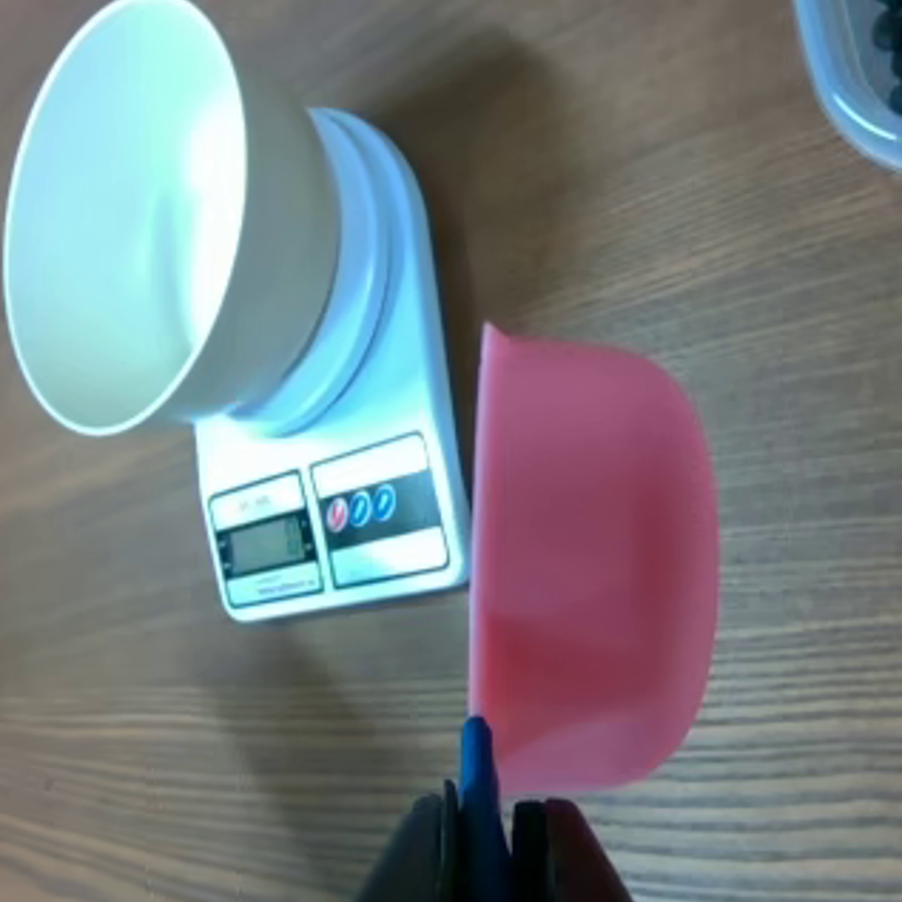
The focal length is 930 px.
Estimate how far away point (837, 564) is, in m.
0.288
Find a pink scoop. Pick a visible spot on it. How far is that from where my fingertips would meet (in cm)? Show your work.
Where the fingertips would meet: pixel (497, 844), depth ≈ 9.5 cm
Pink scoop: pixel (596, 505), depth ≈ 11.7 cm
Forward = object depth - fingertip depth = 11.7 - 9.5 = 2.2 cm
Right of the fingertips ≈ 1.2 cm
Down from the fingertips ≈ -3.5 cm
Distance = sqrt(forward^2 + right^2 + down^2) = sqrt(2.2^2 + 1.2^2 + (-3.5)^2) = 4.3 cm
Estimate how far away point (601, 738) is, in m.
0.115
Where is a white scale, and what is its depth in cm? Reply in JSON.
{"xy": [328, 465], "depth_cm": 39.3}
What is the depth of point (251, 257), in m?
0.311
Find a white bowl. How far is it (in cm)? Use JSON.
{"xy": [172, 223], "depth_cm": 41.8}
